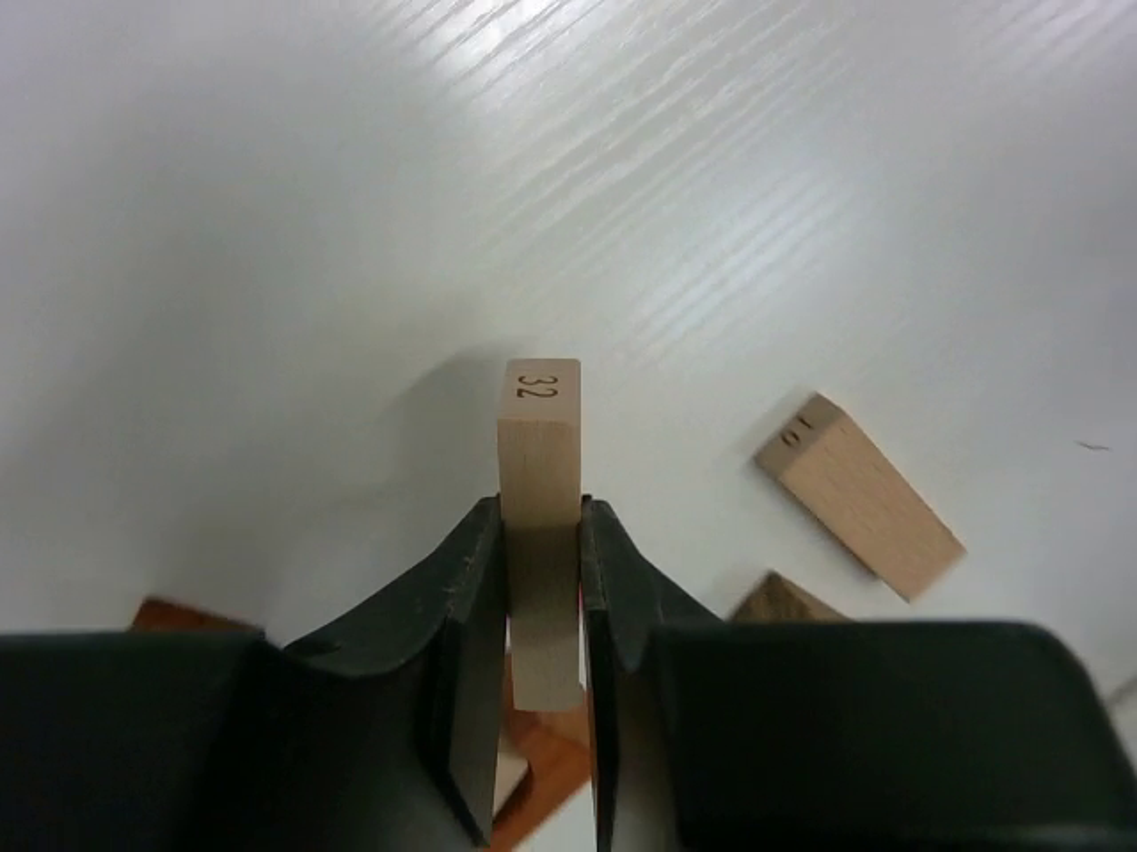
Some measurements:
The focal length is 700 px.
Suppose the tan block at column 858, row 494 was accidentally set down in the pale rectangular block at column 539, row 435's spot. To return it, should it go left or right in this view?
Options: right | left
right
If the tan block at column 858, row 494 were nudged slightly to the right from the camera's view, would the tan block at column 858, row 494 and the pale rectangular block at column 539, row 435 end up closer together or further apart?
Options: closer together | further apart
further apart
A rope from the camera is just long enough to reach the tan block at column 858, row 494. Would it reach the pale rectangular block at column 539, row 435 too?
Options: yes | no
yes
